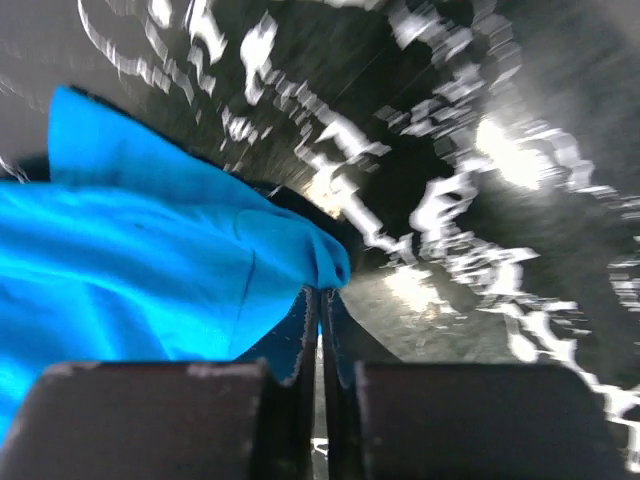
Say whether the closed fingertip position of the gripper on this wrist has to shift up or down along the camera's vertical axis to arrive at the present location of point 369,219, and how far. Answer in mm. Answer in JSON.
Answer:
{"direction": "up", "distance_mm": 28}

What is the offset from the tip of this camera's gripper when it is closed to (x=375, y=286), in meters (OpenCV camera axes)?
(0.022, -0.003, 0.006)

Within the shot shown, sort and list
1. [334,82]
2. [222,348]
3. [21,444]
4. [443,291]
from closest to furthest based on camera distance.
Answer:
[21,444], [334,82], [443,291], [222,348]

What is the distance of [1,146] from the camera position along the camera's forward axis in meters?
0.17

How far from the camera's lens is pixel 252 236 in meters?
0.15

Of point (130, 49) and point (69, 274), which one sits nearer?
point (130, 49)

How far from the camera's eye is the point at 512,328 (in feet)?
0.49

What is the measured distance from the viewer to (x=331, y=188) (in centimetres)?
14.0

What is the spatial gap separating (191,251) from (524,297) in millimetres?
129

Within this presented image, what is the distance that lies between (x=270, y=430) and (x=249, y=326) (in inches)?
4.97

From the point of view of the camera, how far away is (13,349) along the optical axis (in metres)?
0.19

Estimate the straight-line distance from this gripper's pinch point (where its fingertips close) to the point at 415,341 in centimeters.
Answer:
4.7

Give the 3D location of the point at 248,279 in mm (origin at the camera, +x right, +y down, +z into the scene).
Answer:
(-30, 14, 158)

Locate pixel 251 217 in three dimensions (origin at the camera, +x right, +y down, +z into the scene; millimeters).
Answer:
(-27, -10, 146)

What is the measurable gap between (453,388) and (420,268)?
11.7cm

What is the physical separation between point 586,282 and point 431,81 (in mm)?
87

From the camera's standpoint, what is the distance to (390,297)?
0.16m

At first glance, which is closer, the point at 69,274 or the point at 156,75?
the point at 156,75

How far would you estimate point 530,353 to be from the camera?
0.15 meters

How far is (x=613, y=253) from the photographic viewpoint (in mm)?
127

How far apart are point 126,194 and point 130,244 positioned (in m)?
0.02

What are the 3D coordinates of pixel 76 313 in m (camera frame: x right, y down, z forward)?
(-0.117, 0.033, 0.183)

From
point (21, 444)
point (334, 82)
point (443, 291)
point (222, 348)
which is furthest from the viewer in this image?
point (222, 348)

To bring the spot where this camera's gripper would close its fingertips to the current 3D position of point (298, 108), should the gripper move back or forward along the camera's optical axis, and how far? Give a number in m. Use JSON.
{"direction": "back", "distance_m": 0.019}

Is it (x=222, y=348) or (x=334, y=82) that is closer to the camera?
(x=334, y=82)

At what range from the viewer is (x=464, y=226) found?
0.14 meters
